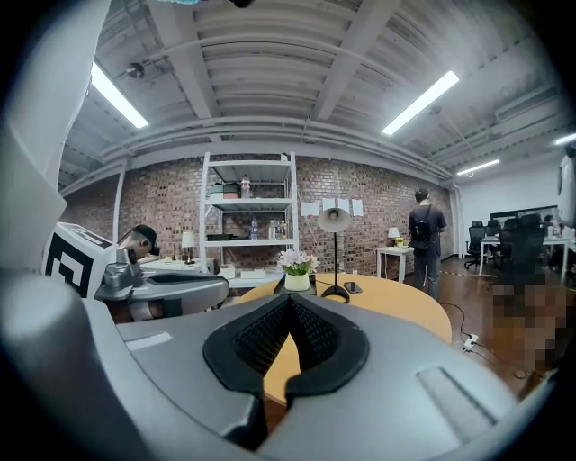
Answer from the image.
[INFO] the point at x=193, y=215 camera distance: 6 feet
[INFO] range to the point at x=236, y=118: 5 feet
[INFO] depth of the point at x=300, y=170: 7 feet
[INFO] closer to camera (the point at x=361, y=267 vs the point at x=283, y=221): the point at x=283, y=221
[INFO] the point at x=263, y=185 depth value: 6 feet
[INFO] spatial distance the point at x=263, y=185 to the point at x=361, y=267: 7 feet
